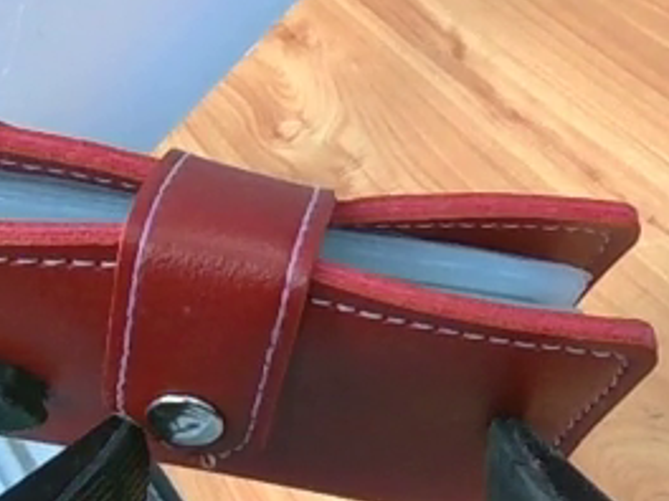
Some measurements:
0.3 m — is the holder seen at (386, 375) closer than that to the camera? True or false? true
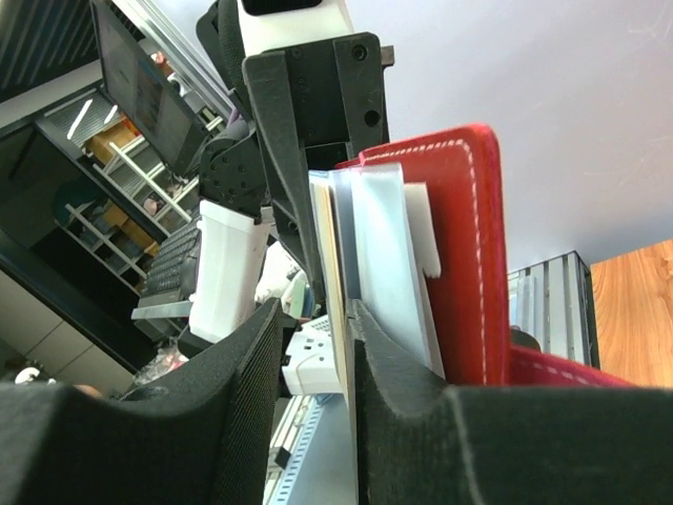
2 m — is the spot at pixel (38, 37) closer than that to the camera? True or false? false
